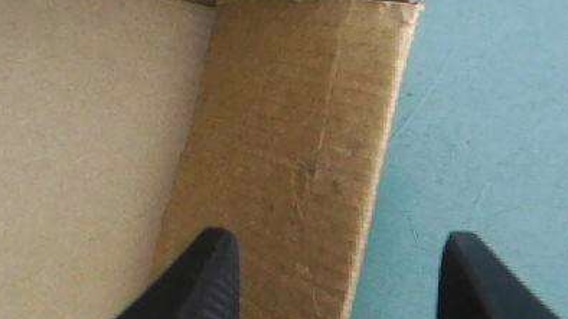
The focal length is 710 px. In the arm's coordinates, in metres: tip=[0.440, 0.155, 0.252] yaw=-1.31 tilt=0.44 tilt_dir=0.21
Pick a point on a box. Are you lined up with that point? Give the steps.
Box: at (110, 80)
Spot straight below the gripper: (321, 207)
Gap right in the image ~ -0.083 m
Gap up in the image ~ 0.048 m
Image right, in the arm's axes = (cos(yaw), sin(yaw)) = (cos(-1.31), sin(-1.31)) = (0.258, -0.966)
Image up, in the arm's axes = (-sin(yaw), cos(yaw)) = (0.966, 0.258)
Move = gap right * image right + gap up * image up = -0.083 * (0.258, -0.966) + 0.048 * (0.966, 0.258) = (0.025, 0.093) m
New position = tip + move = (0.440, 0.155) + (0.025, 0.093) = (0.465, 0.248) m
Distance to move = sqrt(0.025**2 + 0.093**2) = 0.096 m
Lined up (within 0.02 m)? 0.096 >= 0.02, so no
